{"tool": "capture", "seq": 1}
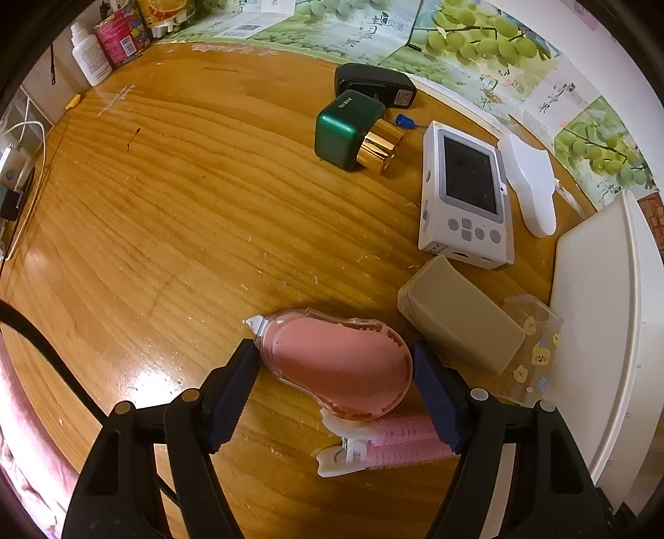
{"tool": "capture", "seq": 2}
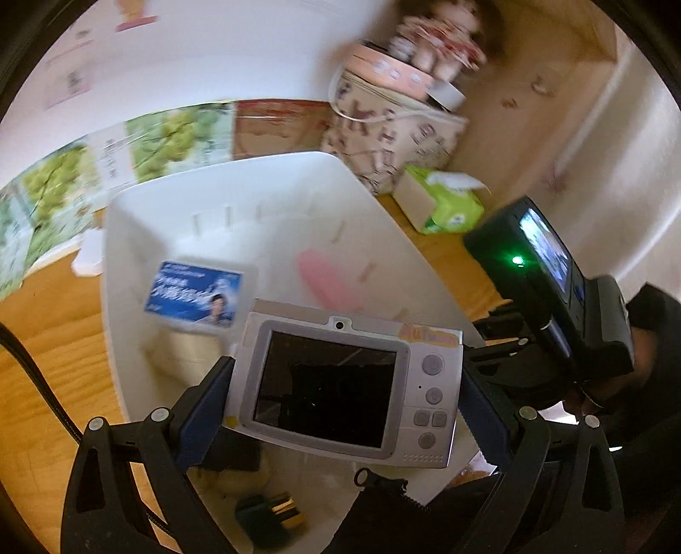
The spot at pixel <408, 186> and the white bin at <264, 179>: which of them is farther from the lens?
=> The spot at pixel <408, 186>.
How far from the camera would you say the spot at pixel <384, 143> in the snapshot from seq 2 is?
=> 32.5 centimetres.
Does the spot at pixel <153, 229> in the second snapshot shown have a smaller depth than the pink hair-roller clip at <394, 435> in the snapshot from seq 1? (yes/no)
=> No.
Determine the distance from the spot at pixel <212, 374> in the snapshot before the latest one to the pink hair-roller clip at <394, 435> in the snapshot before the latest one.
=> 8.3 centimetres.
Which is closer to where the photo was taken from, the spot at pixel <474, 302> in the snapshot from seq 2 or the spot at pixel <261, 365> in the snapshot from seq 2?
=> The spot at pixel <261, 365> in the snapshot from seq 2.
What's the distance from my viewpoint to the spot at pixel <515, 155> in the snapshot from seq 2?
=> 32.7 centimetres.
